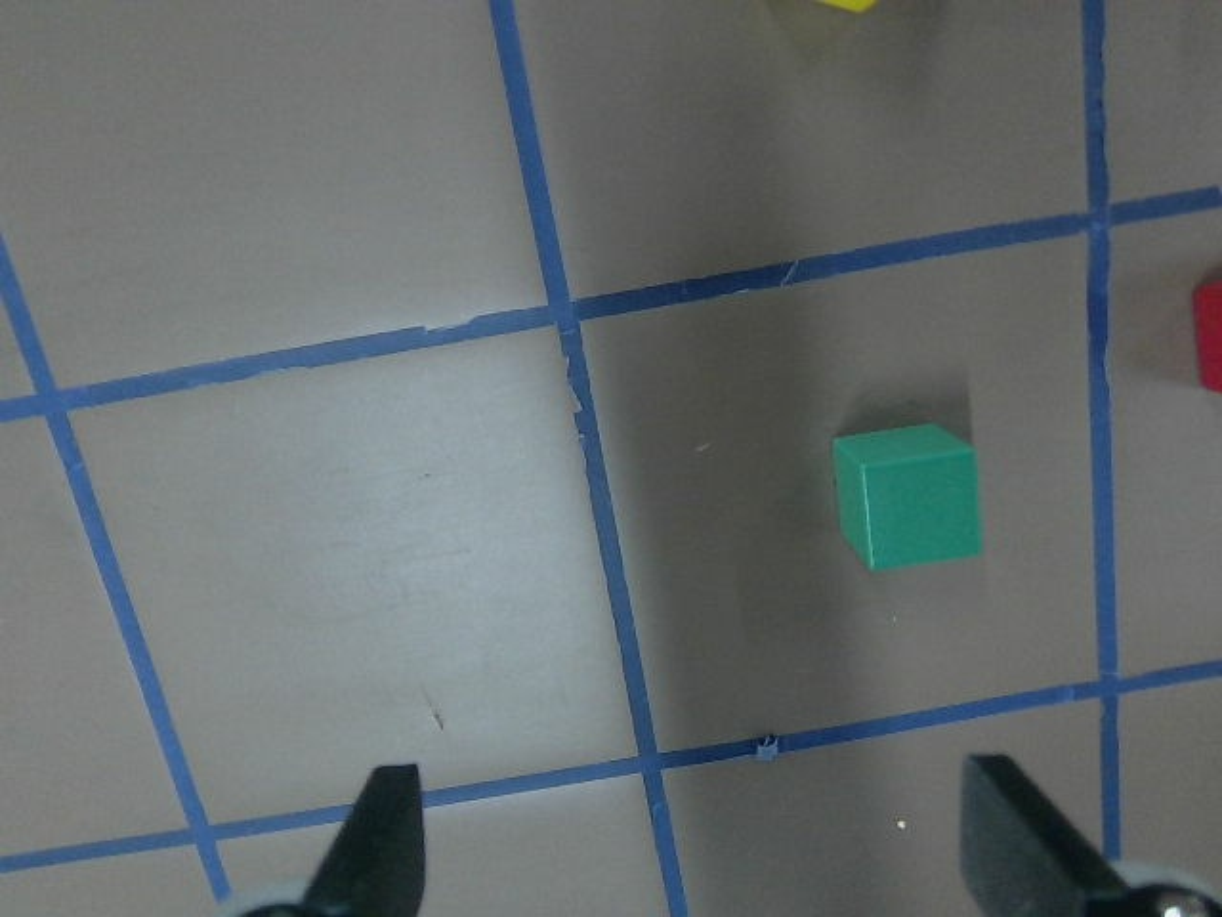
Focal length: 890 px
Prompt: Does the green block @ x=905, y=482 fit in 40 millimeters of space side to side?
A) No
B) Yes
Response: A

Prompt: Depth to the green block @ x=905, y=482, please.
A) 187 millimeters
B) 367 millimeters
Response: B

